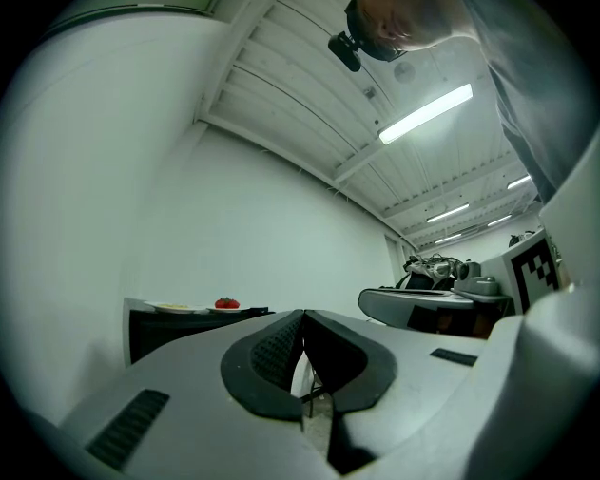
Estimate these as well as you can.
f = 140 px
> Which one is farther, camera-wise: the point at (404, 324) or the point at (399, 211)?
point at (399, 211)
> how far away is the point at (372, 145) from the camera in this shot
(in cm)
154
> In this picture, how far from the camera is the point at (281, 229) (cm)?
142
